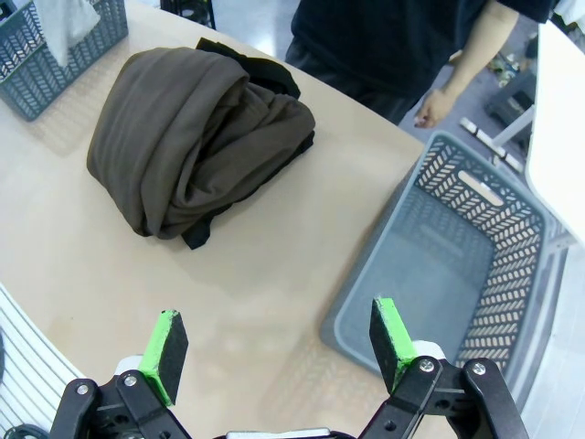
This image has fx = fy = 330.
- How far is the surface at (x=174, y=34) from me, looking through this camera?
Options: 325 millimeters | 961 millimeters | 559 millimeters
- 559 millimeters
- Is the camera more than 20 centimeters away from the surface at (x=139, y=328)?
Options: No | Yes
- Yes
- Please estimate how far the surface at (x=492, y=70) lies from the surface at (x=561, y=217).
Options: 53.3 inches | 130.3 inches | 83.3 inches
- 83.3 inches
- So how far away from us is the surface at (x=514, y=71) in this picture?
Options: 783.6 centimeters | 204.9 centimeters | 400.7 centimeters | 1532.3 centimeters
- 204.9 centimeters
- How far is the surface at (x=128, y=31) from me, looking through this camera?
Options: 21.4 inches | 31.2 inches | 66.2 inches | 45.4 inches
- 21.4 inches
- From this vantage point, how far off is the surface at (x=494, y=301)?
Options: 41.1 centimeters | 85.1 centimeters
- 41.1 centimeters
